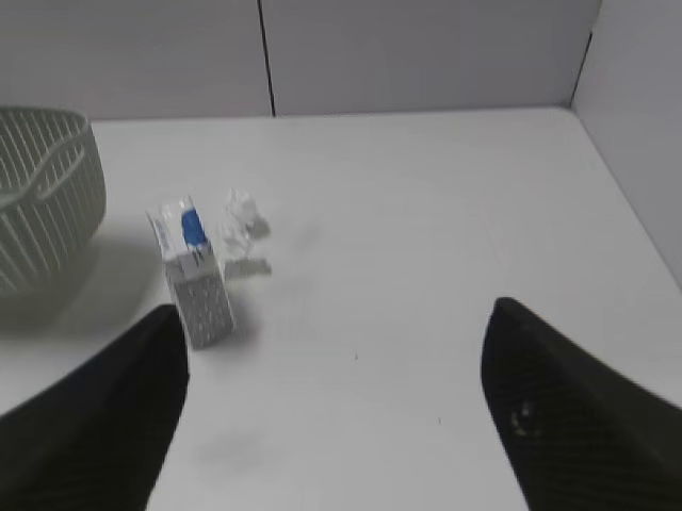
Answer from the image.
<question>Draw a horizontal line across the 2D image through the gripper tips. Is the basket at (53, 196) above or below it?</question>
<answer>above</answer>
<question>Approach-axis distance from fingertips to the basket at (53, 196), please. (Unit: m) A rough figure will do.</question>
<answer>0.27 m</answer>
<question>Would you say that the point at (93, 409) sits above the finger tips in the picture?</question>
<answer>no</answer>
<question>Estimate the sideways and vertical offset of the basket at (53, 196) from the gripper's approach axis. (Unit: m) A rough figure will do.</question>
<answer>left 0.20 m; down 0.06 m</answer>
